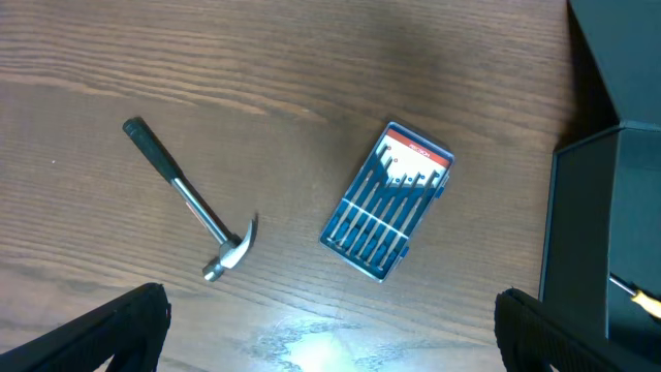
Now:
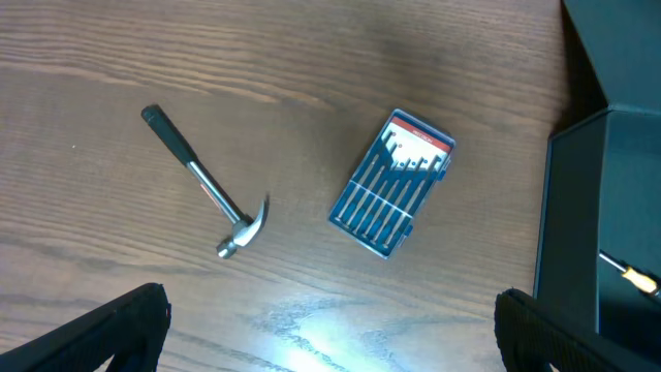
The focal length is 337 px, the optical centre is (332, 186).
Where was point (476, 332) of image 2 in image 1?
[477, 358]
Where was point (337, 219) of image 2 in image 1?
[329, 239]
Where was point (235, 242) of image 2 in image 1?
[222, 264]
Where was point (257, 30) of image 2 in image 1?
[245, 36]
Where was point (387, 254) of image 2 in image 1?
[382, 277]
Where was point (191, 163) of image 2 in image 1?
[176, 180]
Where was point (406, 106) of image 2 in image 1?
[402, 118]
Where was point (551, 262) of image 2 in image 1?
[555, 286]
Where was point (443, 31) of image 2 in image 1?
[442, 36]
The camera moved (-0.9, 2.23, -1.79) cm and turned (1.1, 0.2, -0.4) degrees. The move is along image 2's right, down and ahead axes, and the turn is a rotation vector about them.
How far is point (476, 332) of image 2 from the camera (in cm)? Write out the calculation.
Match in image 1: (477, 358)
Lens distortion: small
With the camera's turn undone = (477, 358) rotated by (-1.1, -0.2, 0.4) degrees = (476, 367)
Disparity in y = 367 - 332 = 35 px
Pixels from centre = 367 - 186 = 181 px
Depth = (focal length * move down - pixels from centre * move ahead) / disparity = (337 * 2.23 - 181 * (-1.79)) / 35 = (751.51 - (-323.99)) / 35 = 1075.5 / 35 = 30.7 cm
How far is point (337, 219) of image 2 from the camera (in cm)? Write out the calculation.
Match in image 1: (329, 239)
Lens distortion: small
With the camera's turn undone = (329, 239) rotated by (-1.1, -0.2, 0.4) degrees = (327, 246)
Disparity in y = 246 - 219 = 27 px
Pixels from centre = 246 - 186 = 60 px
Depth = (focal length * move down - pixels from centre * move ahead) / disparity = (337 * 2.23 - 60 * (-1.79)) / 27 = (751.51 - (-107.4)) / 27 = 858.91 / 27 = 31.8 cm
